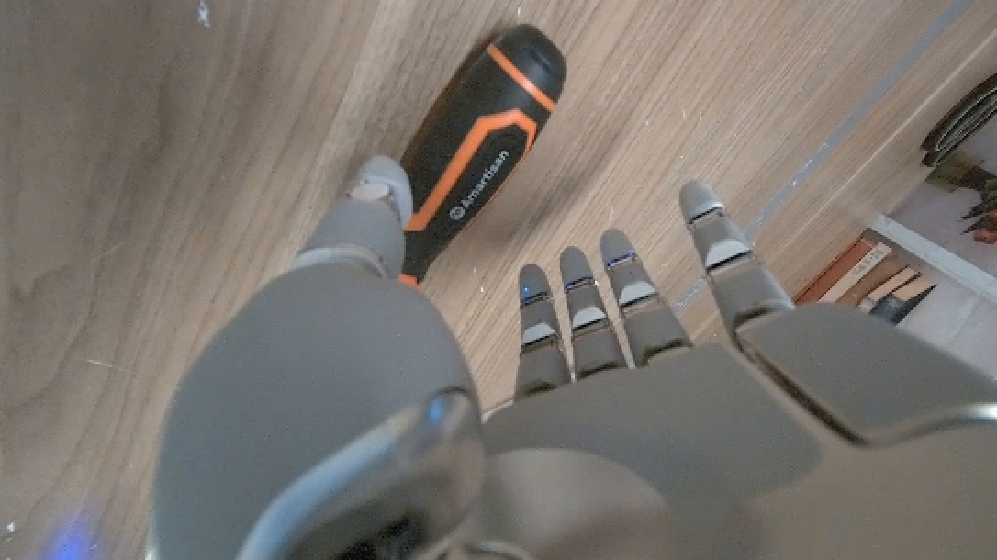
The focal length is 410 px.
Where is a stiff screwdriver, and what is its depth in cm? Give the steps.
Position in the image: (472, 144)
Edge pixels: (428, 121), (502, 181)
Span in pixels = √((502 − 428)² + (181 − 121)²) = 95 px
True span ≈ 3.5 cm
Depth = focal length × true span / span in pixels = 410 × 3.5 / 95 = 15.1 cm
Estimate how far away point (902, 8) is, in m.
0.27
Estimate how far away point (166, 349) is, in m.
0.19
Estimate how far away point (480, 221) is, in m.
0.22
